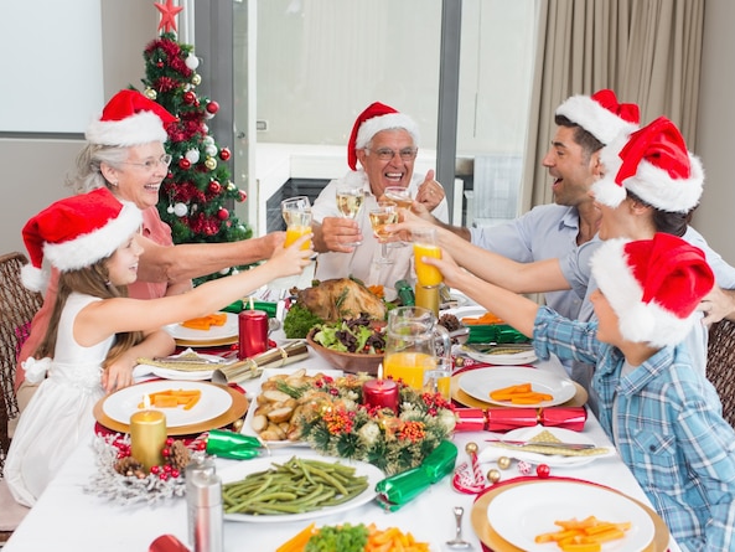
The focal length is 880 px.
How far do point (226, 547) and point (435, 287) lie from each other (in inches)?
46.1

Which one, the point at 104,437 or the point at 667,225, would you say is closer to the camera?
the point at 104,437

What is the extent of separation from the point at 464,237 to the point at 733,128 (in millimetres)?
1739

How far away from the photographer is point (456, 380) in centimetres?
210

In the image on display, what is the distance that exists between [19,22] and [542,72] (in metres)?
2.84

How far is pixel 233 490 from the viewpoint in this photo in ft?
4.67

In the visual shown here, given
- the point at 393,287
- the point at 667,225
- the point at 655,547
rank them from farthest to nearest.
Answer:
the point at 393,287
the point at 667,225
the point at 655,547

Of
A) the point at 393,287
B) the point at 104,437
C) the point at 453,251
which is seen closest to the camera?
the point at 104,437

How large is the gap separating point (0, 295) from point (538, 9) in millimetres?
3221

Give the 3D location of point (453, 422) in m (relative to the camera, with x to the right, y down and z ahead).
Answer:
(0.16, 0.28, 1.66)

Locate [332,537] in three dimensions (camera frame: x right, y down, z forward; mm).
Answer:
(-48, 365, 1228)

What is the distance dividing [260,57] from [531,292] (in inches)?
117

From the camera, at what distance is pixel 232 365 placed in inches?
81.7

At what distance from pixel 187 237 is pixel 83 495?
2.96 m

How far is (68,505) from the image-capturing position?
145cm

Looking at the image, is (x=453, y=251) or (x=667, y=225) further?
(x=453, y=251)

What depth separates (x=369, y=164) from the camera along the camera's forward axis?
140 inches

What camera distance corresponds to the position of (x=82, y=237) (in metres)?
2.15

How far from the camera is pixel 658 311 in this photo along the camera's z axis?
68.1 inches

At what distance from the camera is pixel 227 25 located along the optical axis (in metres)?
4.94

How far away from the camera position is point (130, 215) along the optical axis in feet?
7.29

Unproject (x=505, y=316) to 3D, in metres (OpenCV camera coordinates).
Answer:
(0.36, 0.11, 2.29)
